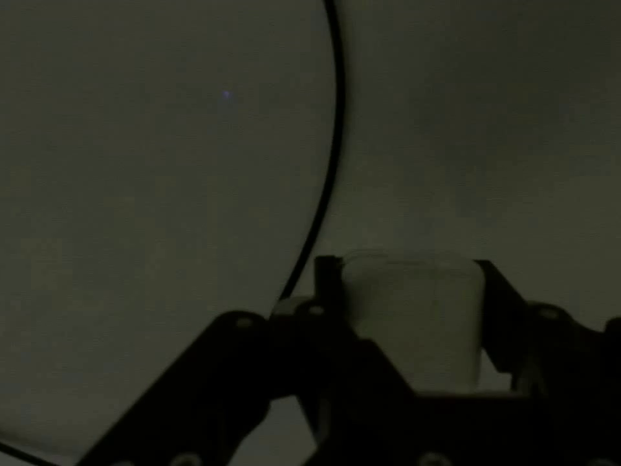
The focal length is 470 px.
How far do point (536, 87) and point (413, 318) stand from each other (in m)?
0.115

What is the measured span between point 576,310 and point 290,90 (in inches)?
6.55

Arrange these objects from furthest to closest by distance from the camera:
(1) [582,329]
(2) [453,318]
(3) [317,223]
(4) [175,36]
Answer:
1. (3) [317,223]
2. (4) [175,36]
3. (2) [453,318]
4. (1) [582,329]

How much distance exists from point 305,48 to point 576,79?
113mm

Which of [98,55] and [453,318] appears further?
[98,55]

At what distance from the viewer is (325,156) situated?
0.192 meters

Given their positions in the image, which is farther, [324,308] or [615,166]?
[615,166]

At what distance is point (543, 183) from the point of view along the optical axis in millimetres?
204

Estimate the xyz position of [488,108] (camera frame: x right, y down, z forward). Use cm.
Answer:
(7.3, -5.1, 19.4)

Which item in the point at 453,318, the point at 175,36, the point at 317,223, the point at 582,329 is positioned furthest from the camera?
the point at 317,223

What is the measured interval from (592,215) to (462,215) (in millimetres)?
60

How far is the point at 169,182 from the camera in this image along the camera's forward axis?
19.0 centimetres

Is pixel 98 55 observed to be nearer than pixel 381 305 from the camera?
No

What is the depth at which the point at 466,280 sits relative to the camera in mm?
145

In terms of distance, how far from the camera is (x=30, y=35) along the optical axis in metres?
0.172

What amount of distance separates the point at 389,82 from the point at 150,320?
0.460ft

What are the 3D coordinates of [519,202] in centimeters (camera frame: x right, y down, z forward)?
(9.1, -1.3, 20.5)

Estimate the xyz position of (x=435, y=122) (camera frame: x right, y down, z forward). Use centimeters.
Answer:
(5.1, -4.5, 19.3)

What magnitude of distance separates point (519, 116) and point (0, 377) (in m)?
0.245

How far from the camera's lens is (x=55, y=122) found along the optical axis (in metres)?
0.180

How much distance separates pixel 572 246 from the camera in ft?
0.698

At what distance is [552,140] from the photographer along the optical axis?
0.654 ft

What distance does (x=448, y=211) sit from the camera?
20.3cm
